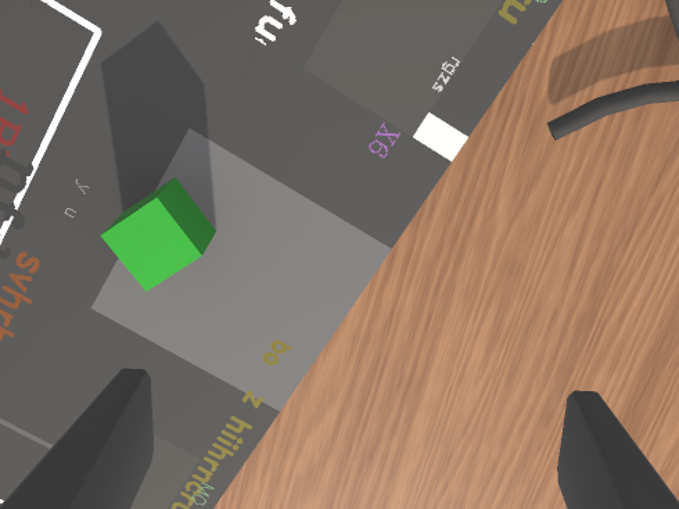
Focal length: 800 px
Between the block at pixel (160, 235) and the spot at pixel (448, 361), what's closest to the camera? The block at pixel (160, 235) is closer to the camera.
The spot at pixel (532, 117) and the spot at pixel (658, 430): which one is nearer to the camera? The spot at pixel (532, 117) is the nearer one.
What is the distance between the camera and the spot at pixel (290, 413)? Measure in inches. Round it. That's 10 in.
Distance from camera to the spot at pixel (498, 355): does it exceed 19 in? True or false? False.
Give the depth of the spot at pixel (47, 18) relative to the camera. Measure in inches. Round it. 8 in from the camera.
what depth is the spot at pixel (510, 113) at
Measure in inches. Round it. About 9 in.
